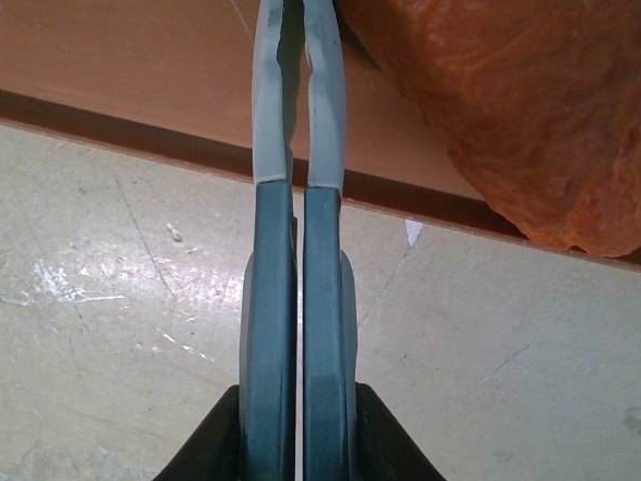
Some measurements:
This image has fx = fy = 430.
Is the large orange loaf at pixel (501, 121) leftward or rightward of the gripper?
For the large orange loaf at pixel (501, 121), it's right.

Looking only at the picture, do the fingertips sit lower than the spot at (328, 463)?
No.

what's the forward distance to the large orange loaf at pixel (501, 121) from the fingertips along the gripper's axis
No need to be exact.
5 cm from the fingertips.

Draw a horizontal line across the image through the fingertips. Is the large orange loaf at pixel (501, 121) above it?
Yes.

